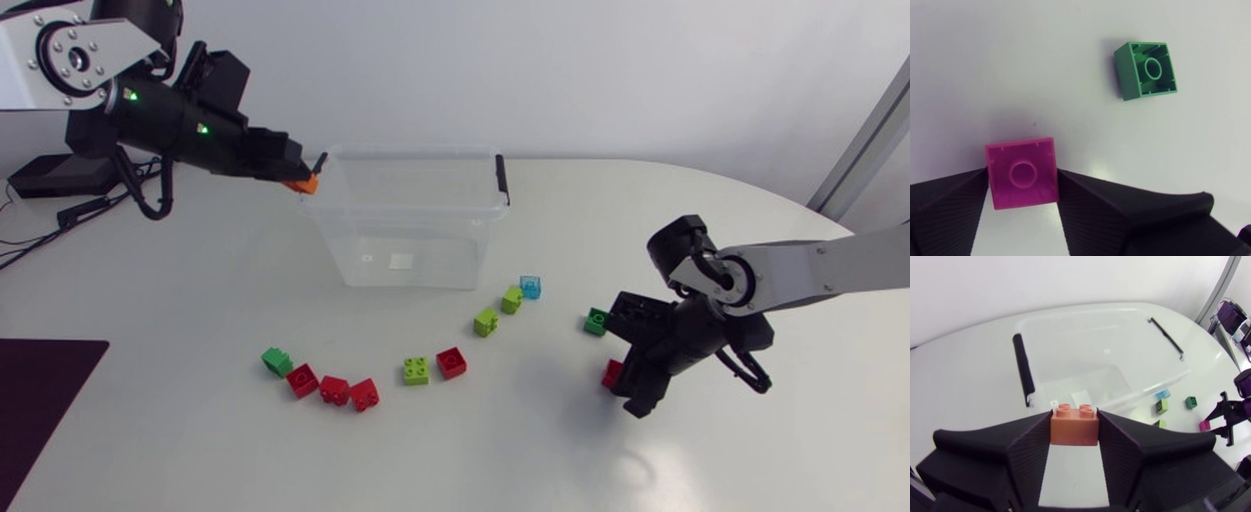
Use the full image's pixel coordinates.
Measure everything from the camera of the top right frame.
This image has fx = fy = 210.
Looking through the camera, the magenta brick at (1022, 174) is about 4.4 inches away.
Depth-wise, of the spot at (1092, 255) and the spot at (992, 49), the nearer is the spot at (1092, 255).
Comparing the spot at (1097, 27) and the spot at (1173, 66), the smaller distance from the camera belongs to the spot at (1097, 27).
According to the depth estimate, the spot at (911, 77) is 3.6 inches from the camera.
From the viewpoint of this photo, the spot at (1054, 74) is 4.7 inches away.
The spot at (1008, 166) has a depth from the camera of 4.3 inches.
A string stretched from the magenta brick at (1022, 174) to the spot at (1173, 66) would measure 5.3 inches.
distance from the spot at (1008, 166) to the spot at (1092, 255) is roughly 2.6 inches
